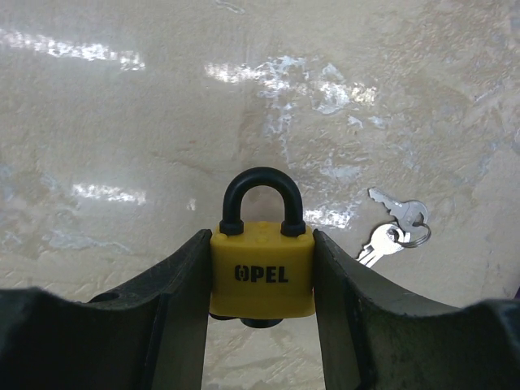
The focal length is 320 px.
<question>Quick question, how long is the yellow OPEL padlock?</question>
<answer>6.2cm</answer>
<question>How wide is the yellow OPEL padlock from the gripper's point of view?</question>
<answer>4.1cm</answer>
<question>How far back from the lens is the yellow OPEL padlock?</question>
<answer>12.7cm</answer>
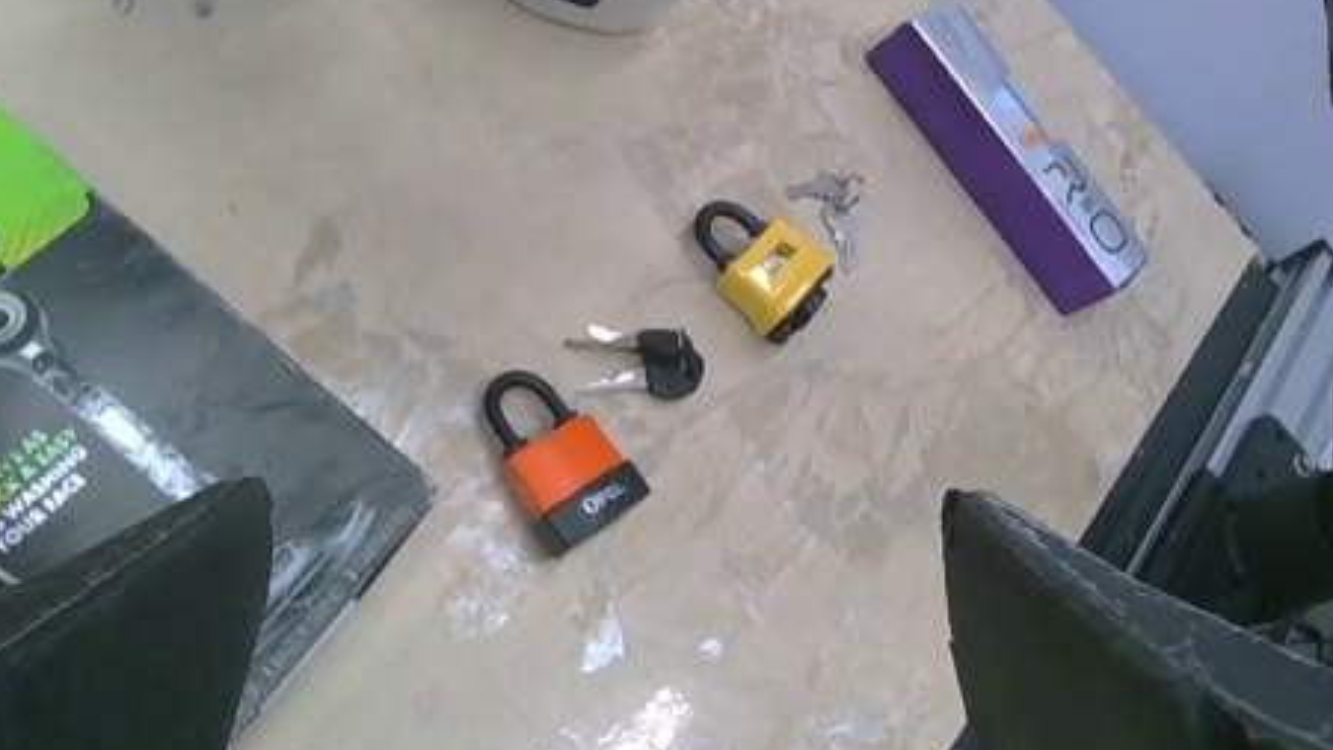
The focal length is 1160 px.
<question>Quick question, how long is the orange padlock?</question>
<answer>7.4cm</answer>
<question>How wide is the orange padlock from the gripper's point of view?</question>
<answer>4.0cm</answer>
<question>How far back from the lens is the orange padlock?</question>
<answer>43.8cm</answer>
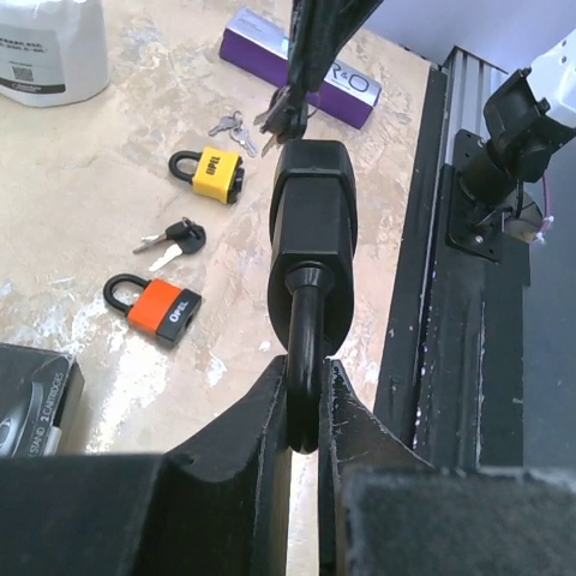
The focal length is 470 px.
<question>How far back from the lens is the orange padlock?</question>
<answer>36.2cm</answer>
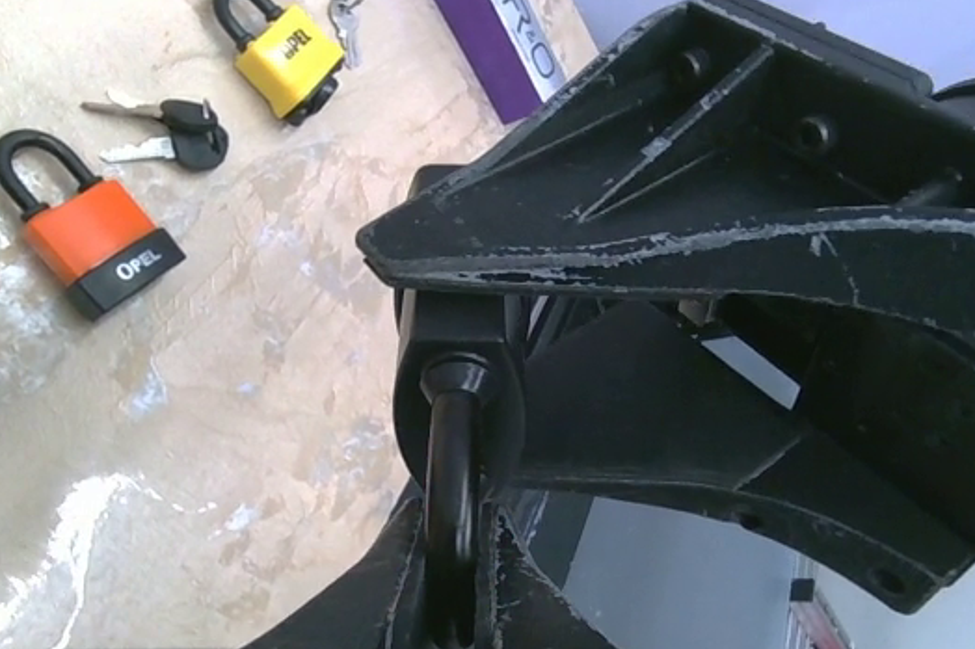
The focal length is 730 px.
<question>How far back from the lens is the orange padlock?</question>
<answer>27.6cm</answer>
